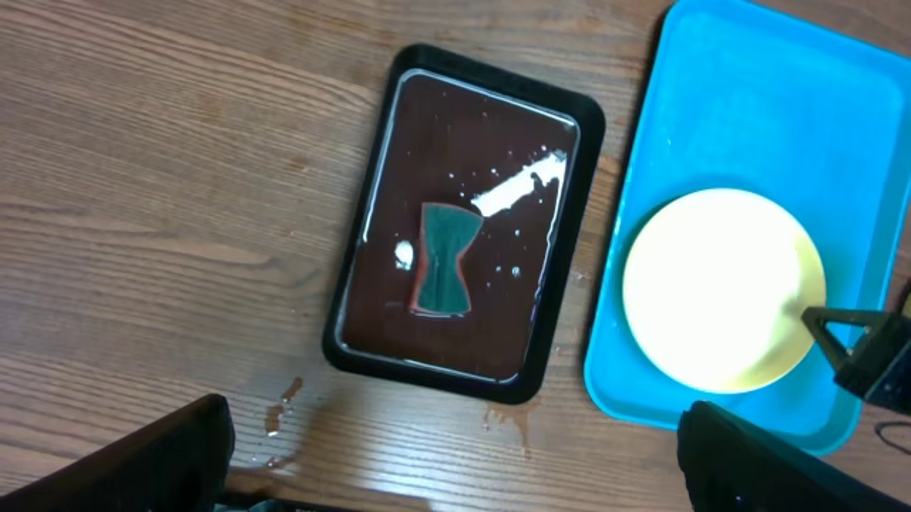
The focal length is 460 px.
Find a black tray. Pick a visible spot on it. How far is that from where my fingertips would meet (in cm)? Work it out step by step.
Where the fingertips would meet: at (452, 421), depth ≈ 9.5 cm
Black tray: at (523, 91), depth ≈ 40.9 cm
Ahead = object depth - fingertip depth = 40.9 - 9.5 = 31.4 cm
Right of the fingertips ≈ 5.9 cm
Down from the fingertips ≈ -18.1 cm
Straight-line distance = sqrt(ahead^2 + right^2 + down^2) = sqrt(31.4^2 + 5.9^2 + (-18.1)^2) = 36.7 cm
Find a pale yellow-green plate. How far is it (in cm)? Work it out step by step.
Pixel: (722, 272)
Opposite edges: (693, 386), (753, 194)
Size in the image = sqrt((753 - 693)^2 + (386 - 194)^2) = 201 px
Real size ≈ 19.6 cm
Depth = focal length * real size / size in the image = 460 * 19.6 / 201 = 44.9 cm
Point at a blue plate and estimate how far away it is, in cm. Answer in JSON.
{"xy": [776, 115], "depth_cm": 46.1}
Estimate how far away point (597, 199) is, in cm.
43.8
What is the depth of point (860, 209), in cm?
47.7
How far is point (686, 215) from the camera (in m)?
0.444
